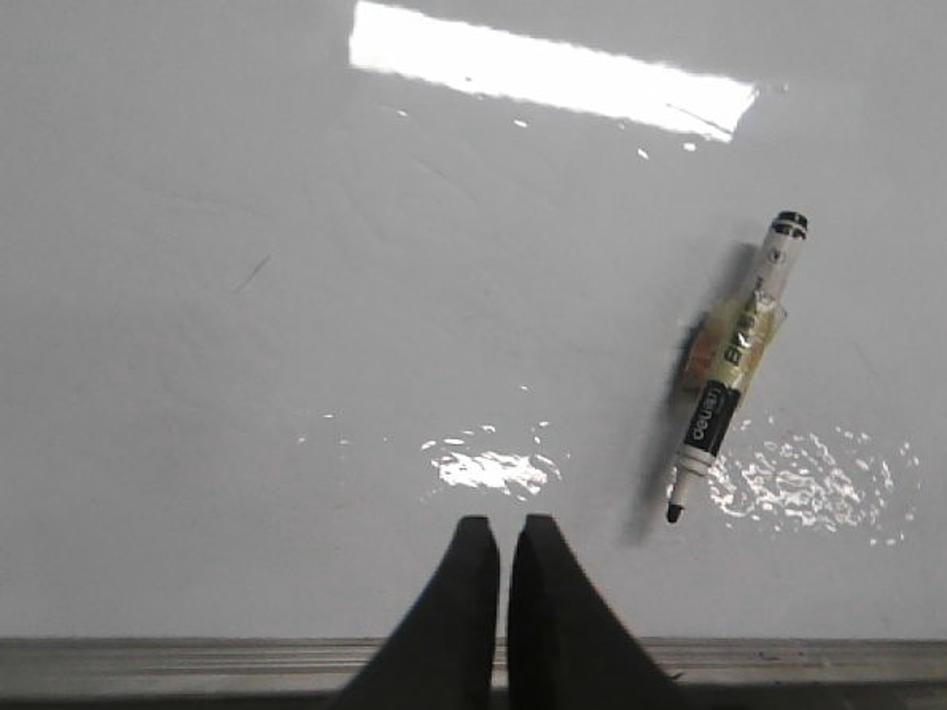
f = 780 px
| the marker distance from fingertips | 21 cm |
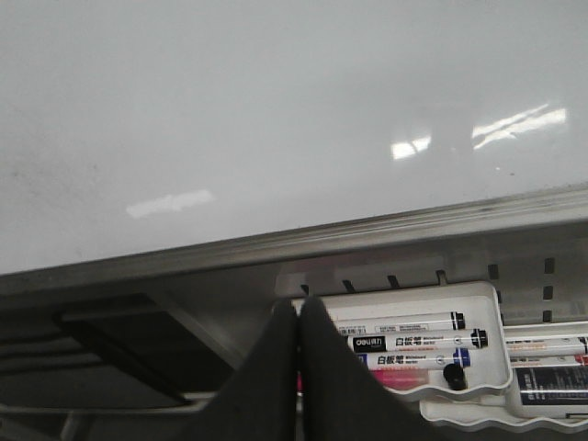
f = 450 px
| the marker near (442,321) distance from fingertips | 29 cm |
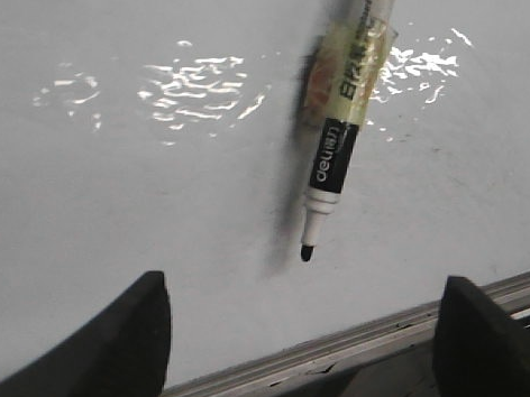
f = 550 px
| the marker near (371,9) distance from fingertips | 12 cm |
